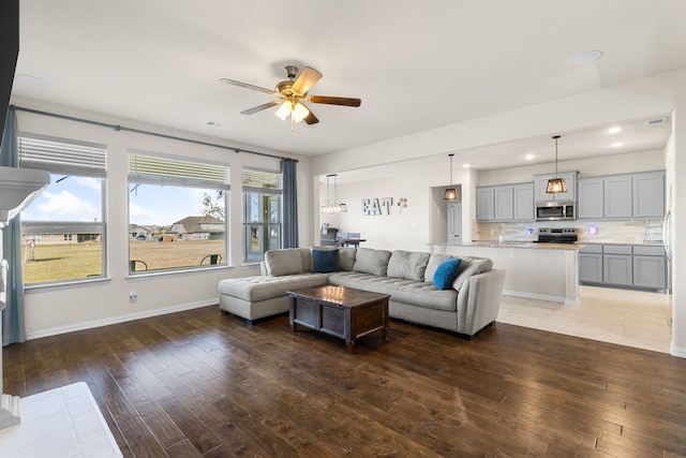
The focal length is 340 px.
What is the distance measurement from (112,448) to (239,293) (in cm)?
262

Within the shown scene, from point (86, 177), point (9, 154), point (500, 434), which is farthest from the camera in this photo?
point (86, 177)

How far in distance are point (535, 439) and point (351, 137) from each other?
458 cm

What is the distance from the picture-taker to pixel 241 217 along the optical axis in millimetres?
5859

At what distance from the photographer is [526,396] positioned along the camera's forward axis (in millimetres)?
2557

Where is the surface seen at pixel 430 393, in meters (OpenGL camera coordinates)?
(0.67, -1.26, -2.61)

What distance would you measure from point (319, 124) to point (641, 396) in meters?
4.42

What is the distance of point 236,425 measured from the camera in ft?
7.29

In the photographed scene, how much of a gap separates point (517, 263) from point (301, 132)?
420cm

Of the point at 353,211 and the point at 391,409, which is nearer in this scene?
the point at 391,409

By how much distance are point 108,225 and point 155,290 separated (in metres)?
1.08

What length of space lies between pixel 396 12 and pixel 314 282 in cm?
374

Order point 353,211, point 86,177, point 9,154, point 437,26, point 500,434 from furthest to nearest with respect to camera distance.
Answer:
1. point 353,211
2. point 86,177
3. point 9,154
4. point 437,26
5. point 500,434

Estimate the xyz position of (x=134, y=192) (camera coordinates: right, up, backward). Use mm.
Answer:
(-2927, 512, -4766)

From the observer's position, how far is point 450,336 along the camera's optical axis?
154 inches

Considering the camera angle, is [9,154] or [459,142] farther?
[459,142]

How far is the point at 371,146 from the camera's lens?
5.96 m

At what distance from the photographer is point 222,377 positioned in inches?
114

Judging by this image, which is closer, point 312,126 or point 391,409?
point 391,409

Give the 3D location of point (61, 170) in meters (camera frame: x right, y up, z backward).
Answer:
(-3.37, 0.71, -4.07)

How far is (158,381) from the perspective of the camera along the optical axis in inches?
111

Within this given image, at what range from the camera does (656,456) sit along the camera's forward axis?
1920 millimetres

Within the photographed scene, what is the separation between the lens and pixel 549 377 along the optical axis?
9.41 ft
